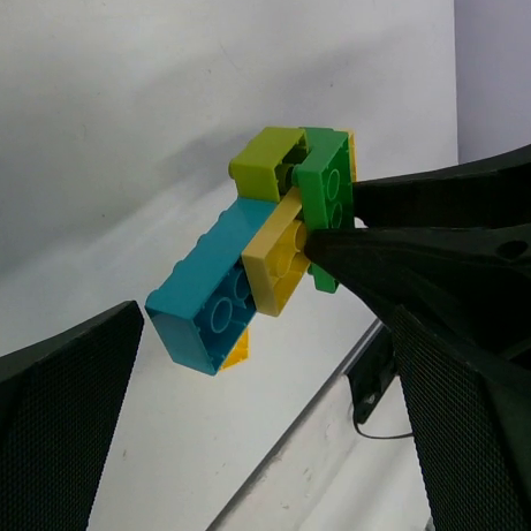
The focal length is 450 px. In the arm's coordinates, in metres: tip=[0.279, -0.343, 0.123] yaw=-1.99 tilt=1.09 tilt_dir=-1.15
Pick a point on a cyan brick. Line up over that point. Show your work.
Cyan brick: pixel (209, 301)
Spot straight below the gripper: (233, 303)
Offset right in the picture ≈ -0.012 m
Offset up in the picture ≈ 0.003 m
Picture right, in the arm's axes = (cos(yaw), sin(yaw)) = (cos(-1.99), sin(-1.99)) = (-0.407, -0.913)
Picture up, in the arm's axes = (-sin(yaw), cos(yaw)) = (0.913, -0.407)
Move = offset right × picture right + offset up × picture up = -0.012 × (-0.407, -0.913) + 0.003 × (0.913, -0.407) = (0.008, 0.010) m
Goal = tip + move = (0.279, -0.343) + (0.008, 0.010) = (0.287, -0.333) m
Distance to move = √(0.008² + 0.010²) = 0.013 m
Lined up to begin with (within 0.02 m)? 0.013 < 0.02, so yes
